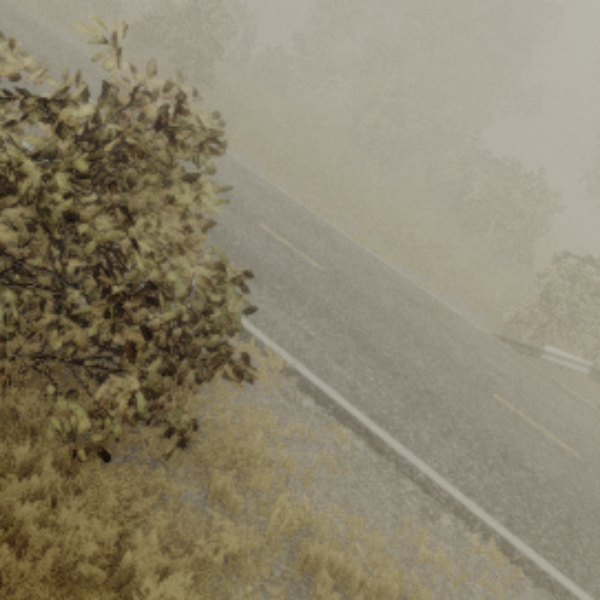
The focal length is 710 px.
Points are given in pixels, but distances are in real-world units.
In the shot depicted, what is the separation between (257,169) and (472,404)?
1079 cm

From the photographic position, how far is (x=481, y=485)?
9.75 meters

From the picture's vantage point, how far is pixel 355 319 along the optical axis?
41.6ft

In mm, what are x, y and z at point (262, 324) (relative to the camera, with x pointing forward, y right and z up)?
(11005, -512, -317)

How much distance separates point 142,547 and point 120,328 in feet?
6.30

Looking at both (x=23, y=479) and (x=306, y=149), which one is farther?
(x=306, y=149)

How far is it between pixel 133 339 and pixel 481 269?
56.9ft

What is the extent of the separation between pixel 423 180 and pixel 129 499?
998 inches

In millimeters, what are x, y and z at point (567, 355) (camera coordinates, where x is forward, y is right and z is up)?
(15699, 6112, -1209)

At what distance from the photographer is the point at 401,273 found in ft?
56.4

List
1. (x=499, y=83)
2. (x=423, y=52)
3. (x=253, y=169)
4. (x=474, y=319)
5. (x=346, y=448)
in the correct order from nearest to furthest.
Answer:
(x=346, y=448) < (x=474, y=319) < (x=253, y=169) < (x=423, y=52) < (x=499, y=83)

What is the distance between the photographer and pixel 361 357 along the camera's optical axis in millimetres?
11487

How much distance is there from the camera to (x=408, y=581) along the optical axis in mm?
7705

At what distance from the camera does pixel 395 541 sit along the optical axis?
801cm

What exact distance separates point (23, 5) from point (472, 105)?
1958cm

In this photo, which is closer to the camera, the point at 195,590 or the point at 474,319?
the point at 195,590

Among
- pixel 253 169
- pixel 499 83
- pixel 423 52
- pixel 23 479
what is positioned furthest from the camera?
pixel 499 83

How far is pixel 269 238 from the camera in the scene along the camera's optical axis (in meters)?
14.3

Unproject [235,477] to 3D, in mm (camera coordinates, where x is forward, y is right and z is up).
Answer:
(7902, -628, -1833)

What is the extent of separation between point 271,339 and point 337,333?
156 cm

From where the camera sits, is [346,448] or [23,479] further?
[346,448]

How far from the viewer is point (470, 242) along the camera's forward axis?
2470 cm
